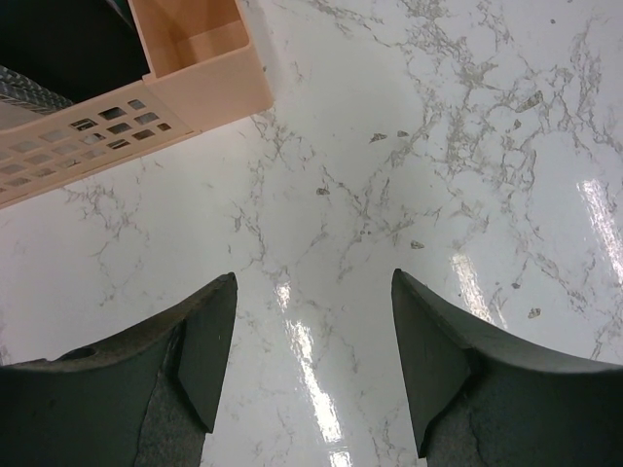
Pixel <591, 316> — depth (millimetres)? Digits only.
291

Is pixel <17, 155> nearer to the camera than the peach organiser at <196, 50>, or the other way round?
pixel <17, 155>

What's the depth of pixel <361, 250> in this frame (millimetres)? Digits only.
302

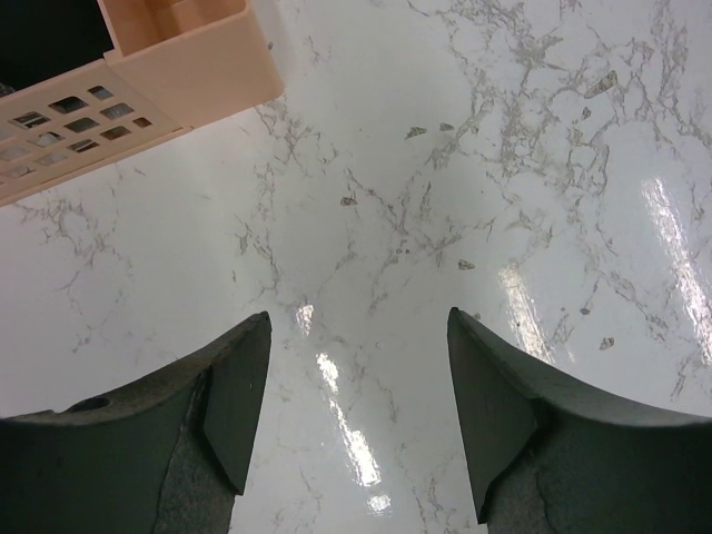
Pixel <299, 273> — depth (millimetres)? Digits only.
280

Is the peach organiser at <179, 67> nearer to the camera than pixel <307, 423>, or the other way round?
peach organiser at <179, 67>

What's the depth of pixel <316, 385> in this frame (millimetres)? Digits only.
278

